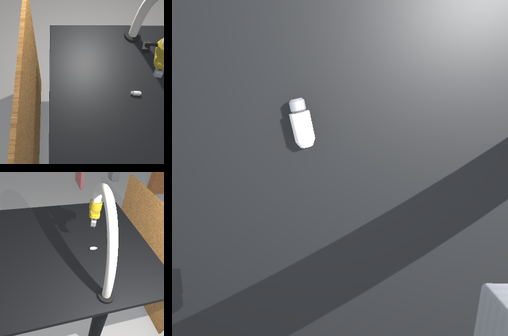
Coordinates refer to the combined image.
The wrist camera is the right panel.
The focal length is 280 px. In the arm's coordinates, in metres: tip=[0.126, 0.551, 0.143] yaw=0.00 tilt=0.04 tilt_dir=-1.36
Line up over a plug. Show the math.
Plug: at (301, 123)
Where the gripper would land: (315, 147)
Offset right in the image ≈ -0.014 m
Offset up in the image ≈ 0.030 m
Image right, in the arm's axes = (cos(yaw), sin(yaw)) = (cos(0.00), sin(0.00)) = (1.000, 0.000)
Image up, in the arm's axes = (-sin(yaw), cos(yaw)) = (0.000, 1.000)
Move = offset right × image right + offset up × image up = -0.014 × (1.000, 0.000) + 0.030 × (0.000, 1.000) = (-0.014, 0.030) m
New position = tip + move = (0.126, 0.551) + (-0.014, 0.030) = (0.112, 0.581) m
Length of the move = √((-0.014)² + 0.030²) = 0.033 m
Already lined up (within 0.02 m)? 0.033 ≥ 0.02, so no
